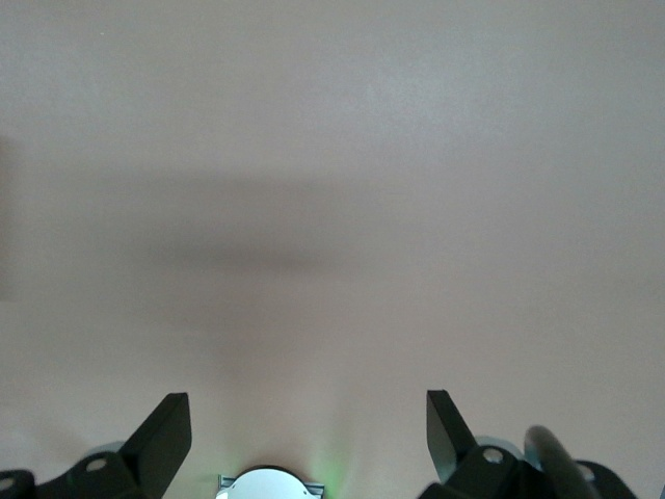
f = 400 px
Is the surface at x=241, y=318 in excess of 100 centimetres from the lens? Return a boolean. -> False
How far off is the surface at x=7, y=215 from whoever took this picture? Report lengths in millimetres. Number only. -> 588
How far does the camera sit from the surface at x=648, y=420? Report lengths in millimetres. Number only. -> 649
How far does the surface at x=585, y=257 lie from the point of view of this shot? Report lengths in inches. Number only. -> 22.7
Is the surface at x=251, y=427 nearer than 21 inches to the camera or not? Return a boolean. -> False
